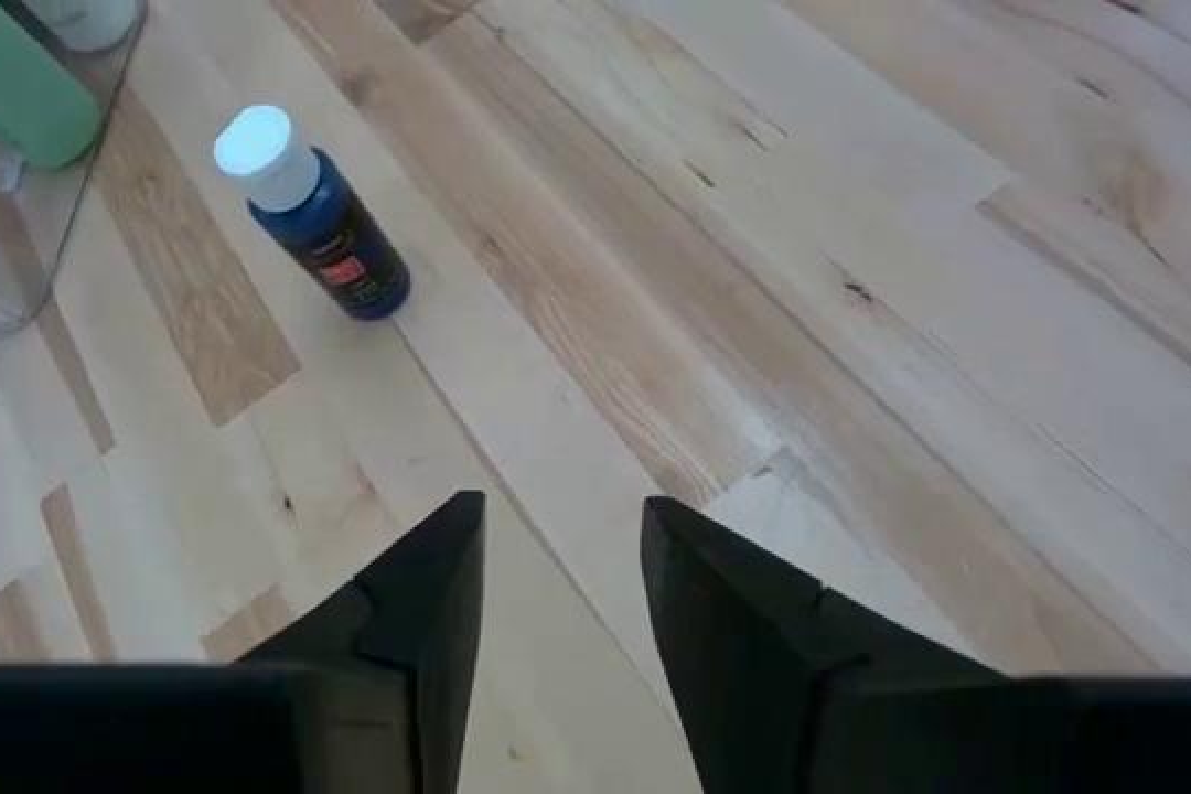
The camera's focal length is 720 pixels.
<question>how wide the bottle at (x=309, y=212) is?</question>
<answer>0.031 m</answer>
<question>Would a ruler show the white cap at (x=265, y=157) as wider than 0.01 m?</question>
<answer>Yes</answer>
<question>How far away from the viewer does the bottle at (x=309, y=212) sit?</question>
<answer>0.240 m</answer>
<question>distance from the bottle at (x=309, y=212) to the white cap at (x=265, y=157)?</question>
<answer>0.025 m</answer>
